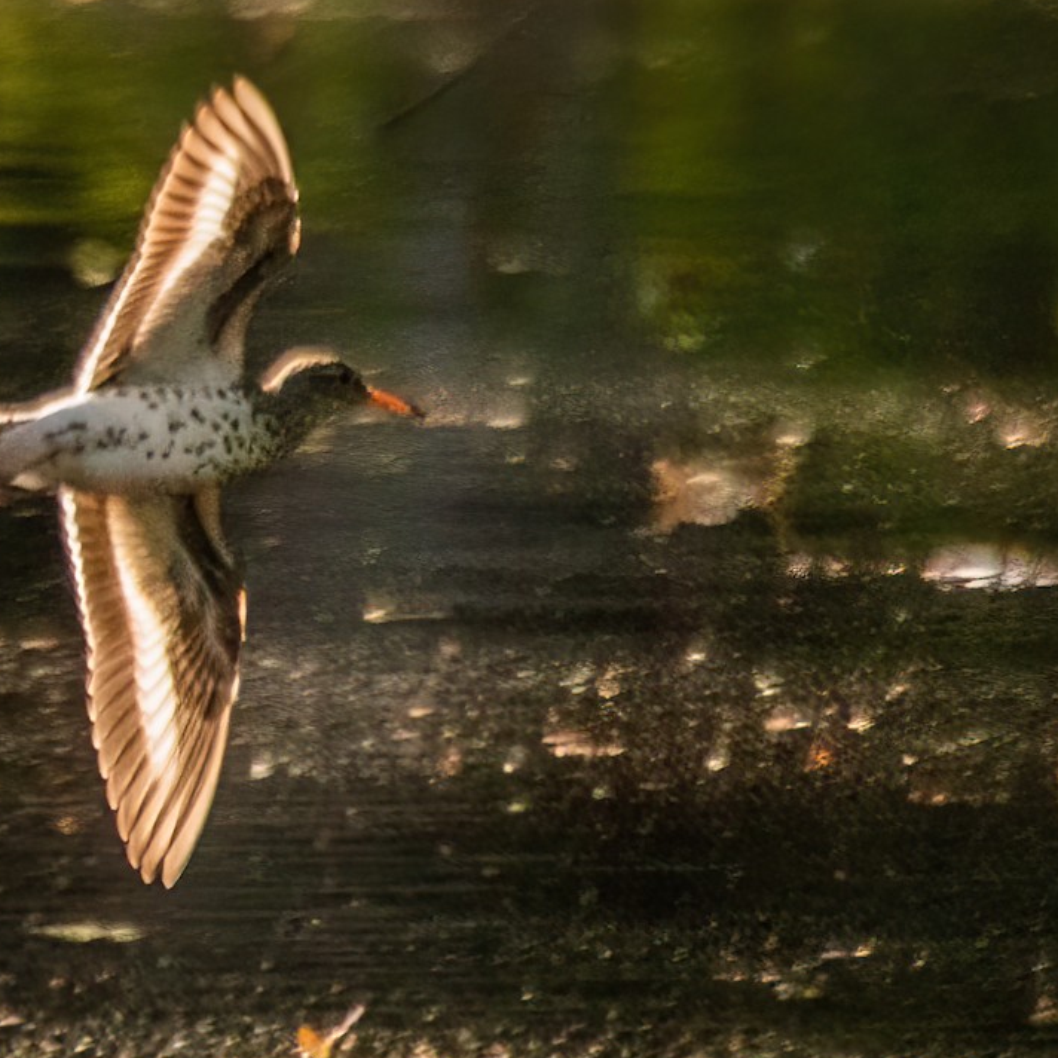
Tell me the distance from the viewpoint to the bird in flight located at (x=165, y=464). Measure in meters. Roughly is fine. 1.01
